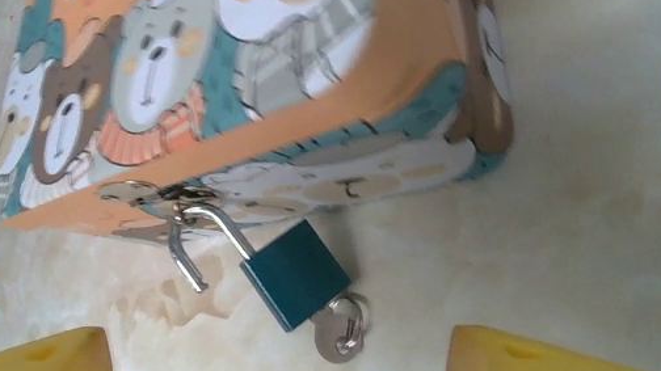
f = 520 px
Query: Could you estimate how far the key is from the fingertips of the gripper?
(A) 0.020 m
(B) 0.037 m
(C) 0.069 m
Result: C
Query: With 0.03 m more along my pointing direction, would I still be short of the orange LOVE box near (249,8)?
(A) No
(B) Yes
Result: B
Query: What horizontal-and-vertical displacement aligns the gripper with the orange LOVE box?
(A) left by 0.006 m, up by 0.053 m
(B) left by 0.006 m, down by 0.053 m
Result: A
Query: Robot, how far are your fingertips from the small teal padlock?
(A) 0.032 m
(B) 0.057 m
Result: B
